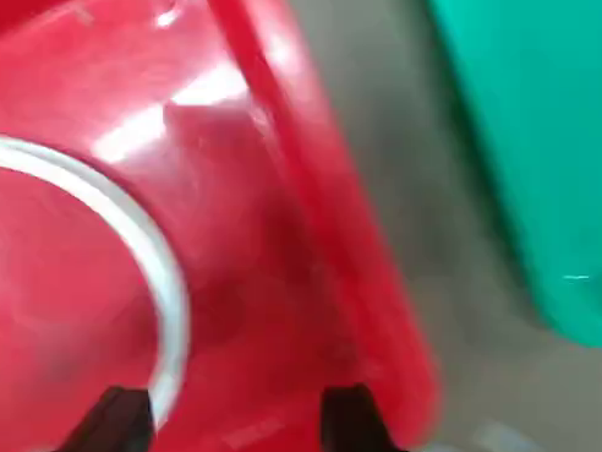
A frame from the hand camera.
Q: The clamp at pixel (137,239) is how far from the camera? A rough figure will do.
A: around 20 centimetres
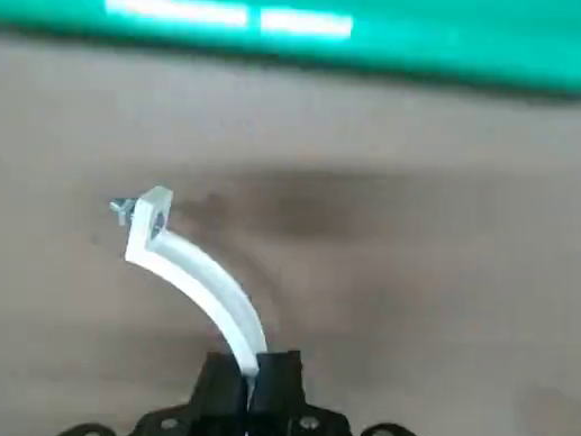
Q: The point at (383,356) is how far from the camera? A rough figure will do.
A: around 20 centimetres
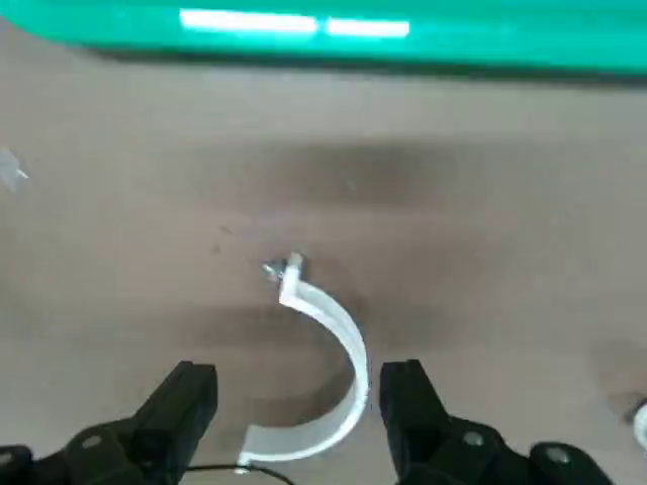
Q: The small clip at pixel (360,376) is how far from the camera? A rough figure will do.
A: around 21 centimetres
